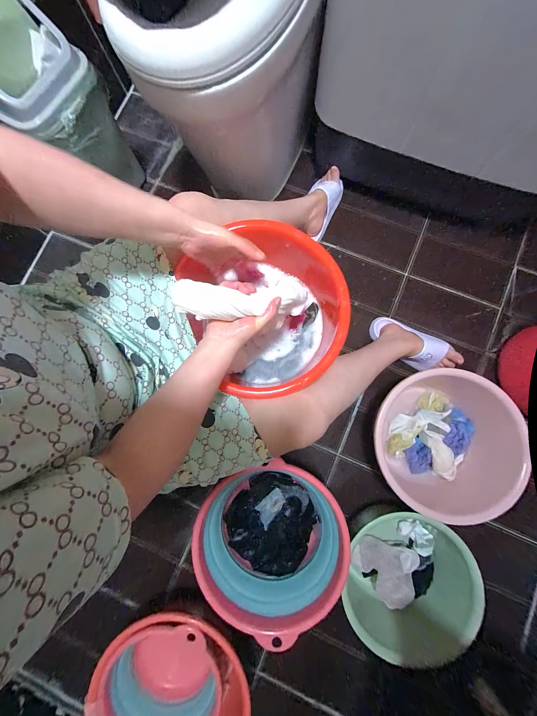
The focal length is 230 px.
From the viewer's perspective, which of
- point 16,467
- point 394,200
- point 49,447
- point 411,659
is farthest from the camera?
point 394,200

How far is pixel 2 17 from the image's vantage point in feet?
1.596

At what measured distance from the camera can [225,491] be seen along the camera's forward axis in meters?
0.632

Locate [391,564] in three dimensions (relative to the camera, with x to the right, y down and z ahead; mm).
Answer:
(319, 538, 605)

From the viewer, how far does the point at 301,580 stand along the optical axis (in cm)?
58.7

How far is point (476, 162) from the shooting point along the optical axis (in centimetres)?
54.1

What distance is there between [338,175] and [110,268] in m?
0.734

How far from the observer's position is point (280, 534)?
62.7 centimetres

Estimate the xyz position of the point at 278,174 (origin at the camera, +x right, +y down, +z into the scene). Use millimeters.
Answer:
(36, -641, 813)

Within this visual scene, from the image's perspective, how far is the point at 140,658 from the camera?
0.688 meters

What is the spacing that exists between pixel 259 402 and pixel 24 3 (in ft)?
3.159

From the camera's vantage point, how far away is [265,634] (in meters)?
0.511

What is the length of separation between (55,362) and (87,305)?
0.635ft

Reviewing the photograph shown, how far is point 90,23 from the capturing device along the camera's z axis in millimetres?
712

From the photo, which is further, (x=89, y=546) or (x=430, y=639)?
(x=430, y=639)

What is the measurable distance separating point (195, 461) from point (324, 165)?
3.046 feet

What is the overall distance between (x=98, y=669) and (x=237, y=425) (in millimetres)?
671

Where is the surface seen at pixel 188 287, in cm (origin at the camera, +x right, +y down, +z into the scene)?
(-11.9, -10.5, 34.6)

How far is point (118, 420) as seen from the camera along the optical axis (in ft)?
1.184

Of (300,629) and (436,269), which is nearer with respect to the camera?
(300,629)

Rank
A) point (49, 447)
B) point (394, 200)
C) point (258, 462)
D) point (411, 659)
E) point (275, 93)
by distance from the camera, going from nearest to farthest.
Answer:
point (49, 447) < point (258, 462) < point (411, 659) < point (275, 93) < point (394, 200)

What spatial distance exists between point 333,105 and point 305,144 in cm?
13.6

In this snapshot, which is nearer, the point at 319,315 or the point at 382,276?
the point at 319,315
